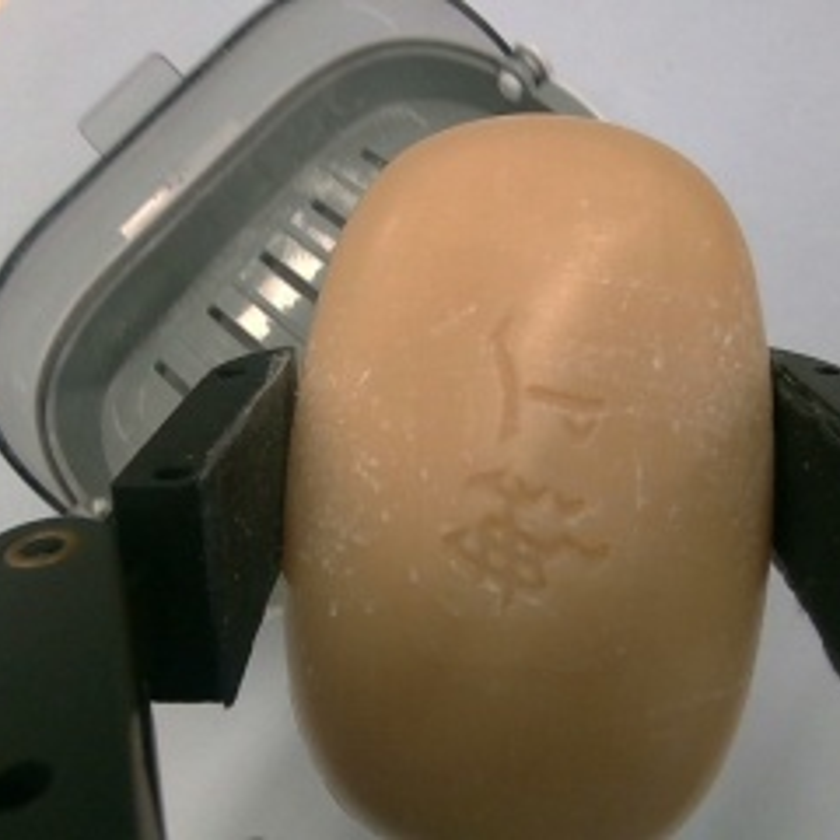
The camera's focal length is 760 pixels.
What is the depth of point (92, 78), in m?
0.203
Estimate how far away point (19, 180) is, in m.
0.197
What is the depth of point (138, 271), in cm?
15.7
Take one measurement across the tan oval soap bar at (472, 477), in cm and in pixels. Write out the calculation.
True size ≈ 5.6 cm
Edge pixels: (292, 477), (768, 477)
Apparent size = 768 - 292 = 476 px
